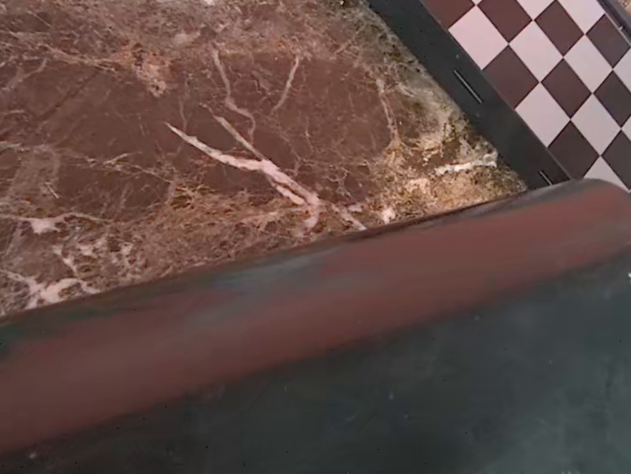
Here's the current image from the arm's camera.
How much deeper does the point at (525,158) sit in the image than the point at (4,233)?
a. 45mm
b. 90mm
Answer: a.
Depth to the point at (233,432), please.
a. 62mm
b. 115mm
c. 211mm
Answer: b.
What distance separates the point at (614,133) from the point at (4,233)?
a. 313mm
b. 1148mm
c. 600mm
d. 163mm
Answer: a.
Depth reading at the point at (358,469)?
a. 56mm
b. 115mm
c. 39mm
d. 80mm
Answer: b.
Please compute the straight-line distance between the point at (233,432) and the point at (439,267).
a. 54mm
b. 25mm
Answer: a.
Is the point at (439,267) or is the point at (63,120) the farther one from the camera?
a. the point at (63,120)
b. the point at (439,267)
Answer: a.
